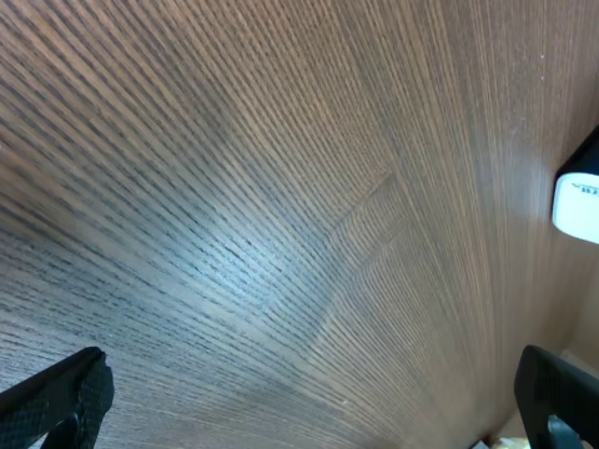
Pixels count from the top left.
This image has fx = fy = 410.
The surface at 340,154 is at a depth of 5.8 inches.
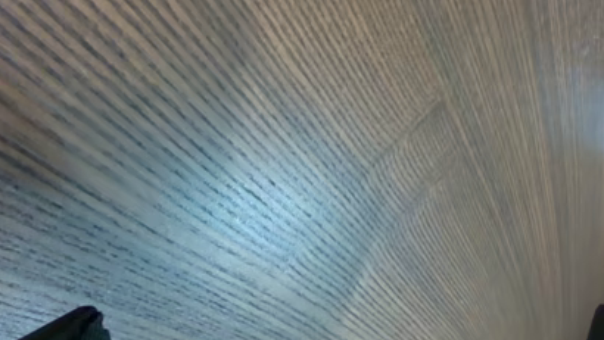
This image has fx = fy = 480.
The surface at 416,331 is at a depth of 10.1 inches.
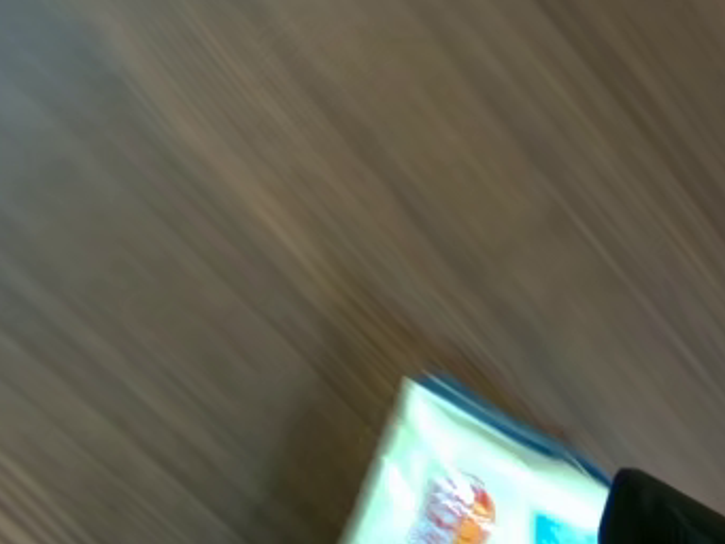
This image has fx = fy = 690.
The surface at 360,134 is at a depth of 10.2 inches.
